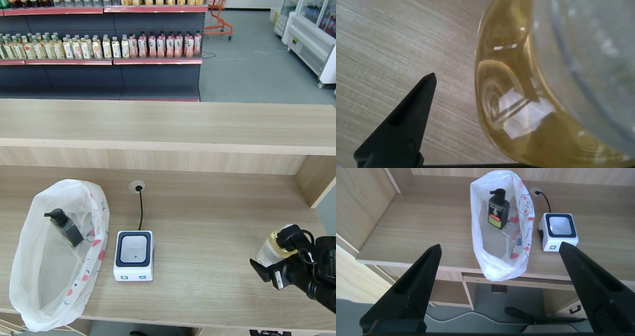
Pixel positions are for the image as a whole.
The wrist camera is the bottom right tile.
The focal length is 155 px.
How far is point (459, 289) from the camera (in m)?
0.999
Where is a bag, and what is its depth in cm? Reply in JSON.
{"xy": [499, 261], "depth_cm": 35.2}
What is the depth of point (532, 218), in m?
0.448
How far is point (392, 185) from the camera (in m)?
0.591
